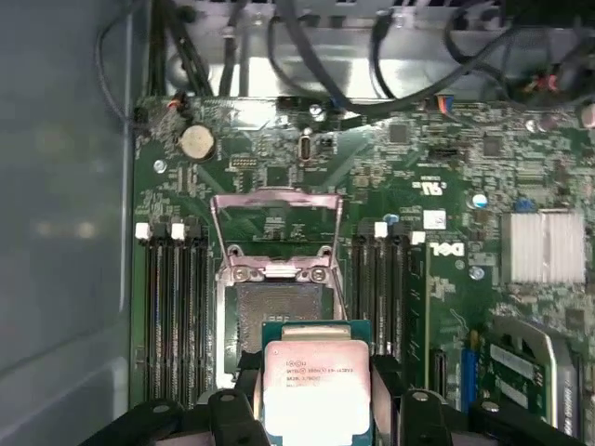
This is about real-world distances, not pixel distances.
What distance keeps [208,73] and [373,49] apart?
0.393 ft

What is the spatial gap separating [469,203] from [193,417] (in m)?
0.217

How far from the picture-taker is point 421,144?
24.9 centimetres

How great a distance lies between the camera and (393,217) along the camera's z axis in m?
0.246

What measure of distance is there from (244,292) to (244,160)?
0.288ft

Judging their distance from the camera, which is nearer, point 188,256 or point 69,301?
point 69,301

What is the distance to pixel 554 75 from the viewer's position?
24.7 centimetres

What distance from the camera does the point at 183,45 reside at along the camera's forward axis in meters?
0.257

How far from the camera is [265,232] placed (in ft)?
0.809

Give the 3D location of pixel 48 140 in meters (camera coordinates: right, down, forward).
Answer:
(-0.105, -0.037, 0.153)

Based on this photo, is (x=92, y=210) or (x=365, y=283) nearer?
(x=92, y=210)

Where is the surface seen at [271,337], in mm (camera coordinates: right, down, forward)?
(-10, 44, 148)

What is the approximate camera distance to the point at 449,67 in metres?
0.264

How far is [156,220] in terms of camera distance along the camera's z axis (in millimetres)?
246

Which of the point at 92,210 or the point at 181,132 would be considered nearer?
the point at 92,210

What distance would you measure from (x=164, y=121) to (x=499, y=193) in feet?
0.763

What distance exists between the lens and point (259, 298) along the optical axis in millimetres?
241

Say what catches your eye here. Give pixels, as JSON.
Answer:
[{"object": "socket", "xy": [271, 316]}]
